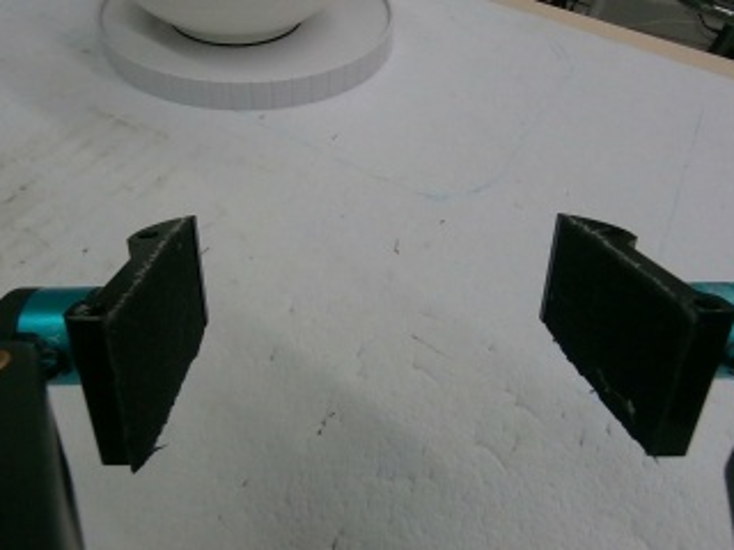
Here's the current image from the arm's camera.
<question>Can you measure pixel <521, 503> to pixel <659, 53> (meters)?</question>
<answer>0.30 meters.</answer>
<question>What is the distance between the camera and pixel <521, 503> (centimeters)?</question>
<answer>14 centimeters.</answer>
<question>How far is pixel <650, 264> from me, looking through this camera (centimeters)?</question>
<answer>9 centimeters.</answer>
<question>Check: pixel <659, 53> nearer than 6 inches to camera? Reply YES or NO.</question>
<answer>NO.</answer>
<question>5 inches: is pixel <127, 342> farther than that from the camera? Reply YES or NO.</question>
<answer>NO.</answer>
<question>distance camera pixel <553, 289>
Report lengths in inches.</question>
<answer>4 inches.</answer>
